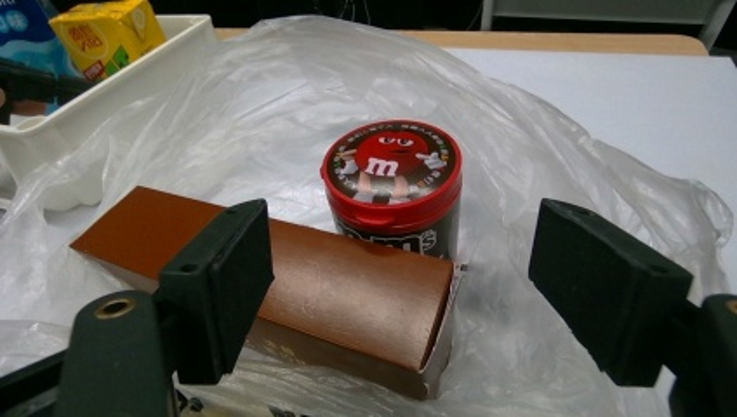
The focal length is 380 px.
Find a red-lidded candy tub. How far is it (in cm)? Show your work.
Position in the image: (390, 186)
Edge pixels: (320, 172), (459, 195)
Apparent size = sqrt((459 - 320)^2 + (195 - 172)^2) = 141 px
Physical size ≈ 6.3 cm
Distance from the camera = focal length * physical size / apparent size = 380 * 6.3 / 141 = 17.0 cm
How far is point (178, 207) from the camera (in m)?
0.20
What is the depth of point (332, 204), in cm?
17.1
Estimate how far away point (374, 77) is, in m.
0.25
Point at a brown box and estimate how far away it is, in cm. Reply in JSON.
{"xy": [285, 294], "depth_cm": 15.1}
